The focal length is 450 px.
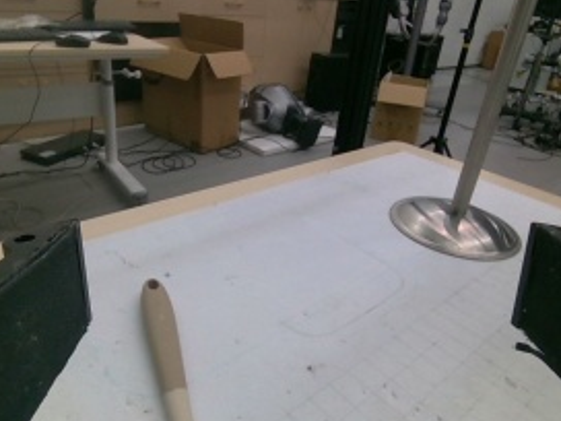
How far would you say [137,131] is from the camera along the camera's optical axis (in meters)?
2.68

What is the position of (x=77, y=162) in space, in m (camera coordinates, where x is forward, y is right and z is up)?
(2.170, -1.011, 0.241)

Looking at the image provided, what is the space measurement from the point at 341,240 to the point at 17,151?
227.7cm

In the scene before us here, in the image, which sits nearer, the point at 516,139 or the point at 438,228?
the point at 438,228

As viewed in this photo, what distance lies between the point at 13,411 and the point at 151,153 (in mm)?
2418

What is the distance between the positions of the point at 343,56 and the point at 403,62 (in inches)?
26.42

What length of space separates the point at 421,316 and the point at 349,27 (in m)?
3.58

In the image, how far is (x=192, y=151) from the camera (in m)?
2.44

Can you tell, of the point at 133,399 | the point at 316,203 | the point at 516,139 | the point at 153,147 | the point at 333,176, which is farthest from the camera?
the point at 516,139

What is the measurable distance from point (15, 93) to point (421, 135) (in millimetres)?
2429

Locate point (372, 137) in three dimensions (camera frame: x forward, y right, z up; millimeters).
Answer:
(3022, 605, 487)

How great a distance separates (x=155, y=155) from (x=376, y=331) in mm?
2158

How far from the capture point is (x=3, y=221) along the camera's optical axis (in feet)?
5.33

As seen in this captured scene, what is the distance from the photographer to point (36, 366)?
6.9 centimetres

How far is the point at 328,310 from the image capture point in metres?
0.38

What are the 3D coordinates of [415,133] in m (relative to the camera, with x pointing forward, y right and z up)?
(2.918, 0.859, 0.495)

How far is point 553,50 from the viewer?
410.9 cm

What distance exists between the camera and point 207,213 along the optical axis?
51.0 centimetres

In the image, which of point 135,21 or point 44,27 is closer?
point 44,27

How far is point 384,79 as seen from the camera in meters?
3.01

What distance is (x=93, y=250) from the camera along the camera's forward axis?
42.0 centimetres

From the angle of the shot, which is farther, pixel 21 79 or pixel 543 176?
pixel 543 176

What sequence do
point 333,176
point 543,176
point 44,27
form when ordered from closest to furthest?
point 333,176 < point 44,27 < point 543,176
